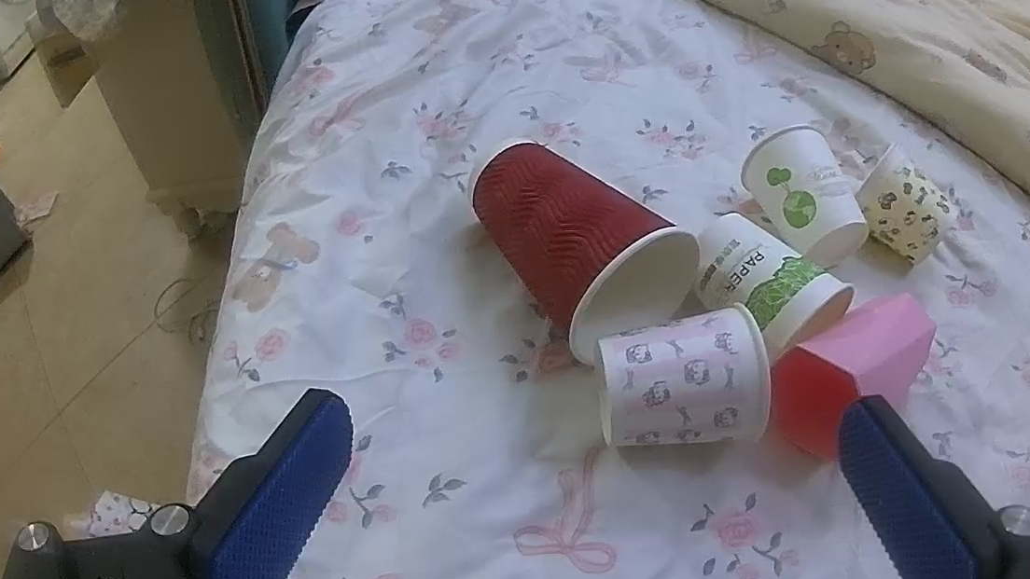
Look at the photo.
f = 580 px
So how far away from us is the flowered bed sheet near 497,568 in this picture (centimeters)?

around 22.4 centimeters

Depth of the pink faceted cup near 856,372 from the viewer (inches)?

around 9.6 inches

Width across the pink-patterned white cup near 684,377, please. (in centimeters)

around 7.4 centimeters

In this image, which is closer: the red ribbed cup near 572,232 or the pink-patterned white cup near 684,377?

the pink-patterned white cup

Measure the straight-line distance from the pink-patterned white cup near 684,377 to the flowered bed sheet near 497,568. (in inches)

around 4.8 inches

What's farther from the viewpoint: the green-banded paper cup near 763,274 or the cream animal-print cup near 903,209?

the cream animal-print cup

